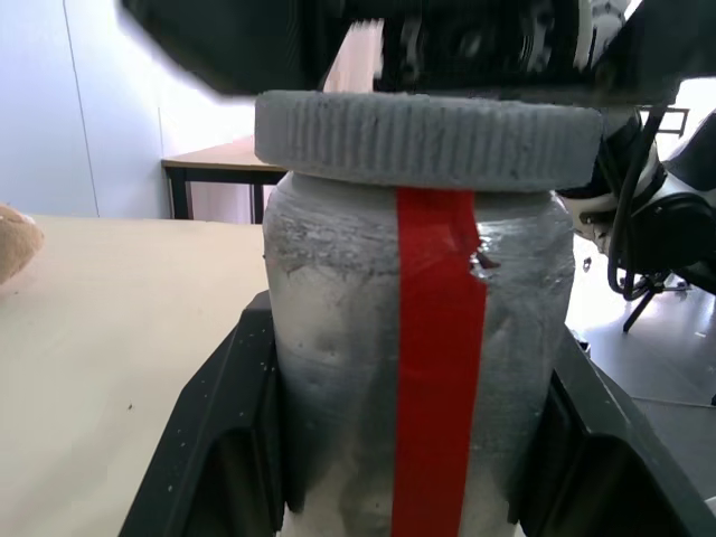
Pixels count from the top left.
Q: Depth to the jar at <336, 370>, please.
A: It's roughly 5.9 centimetres from the lens.
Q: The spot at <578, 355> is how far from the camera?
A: Roughly 6.9 centimetres from the viewpoint.
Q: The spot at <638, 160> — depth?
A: About 25.3 centimetres from the camera.
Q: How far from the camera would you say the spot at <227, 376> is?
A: The spot at <227, 376> sits about 6.4 centimetres away.
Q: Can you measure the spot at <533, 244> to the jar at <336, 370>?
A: roughly 3.2 centimetres
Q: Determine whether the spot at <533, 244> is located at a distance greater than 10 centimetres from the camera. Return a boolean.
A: false
